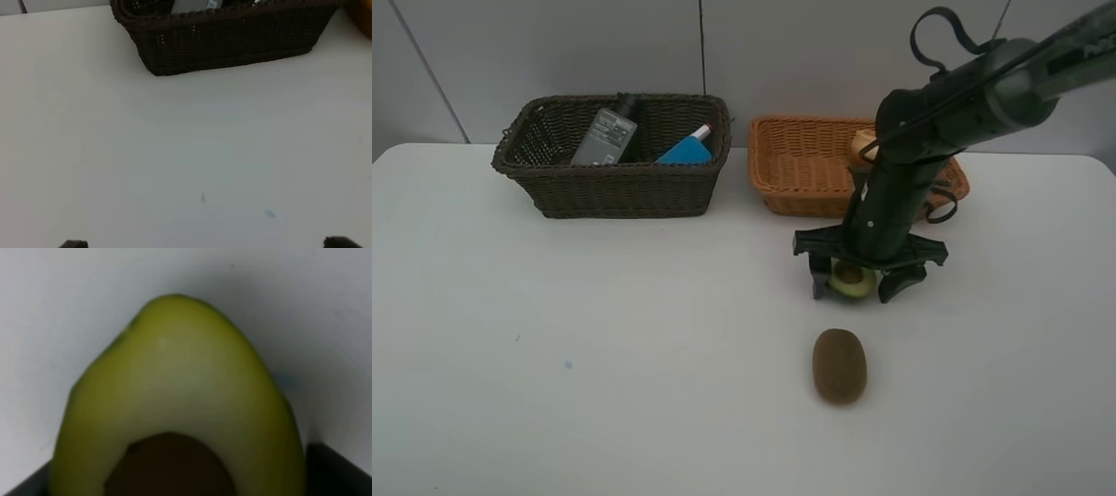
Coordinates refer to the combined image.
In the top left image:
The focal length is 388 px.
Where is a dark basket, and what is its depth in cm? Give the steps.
Position in the image: (229, 38)
Edges: (131, 38), (318, 38)
Size in pixels = 318 - 131 = 187 px
True size ≈ 25.9 cm
Distance = focal length * true size / size in pixels = 388 * 25.9 / 187 = 53.7 cm
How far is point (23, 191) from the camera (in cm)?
44.5
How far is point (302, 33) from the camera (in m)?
0.532
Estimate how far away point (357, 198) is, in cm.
43.9
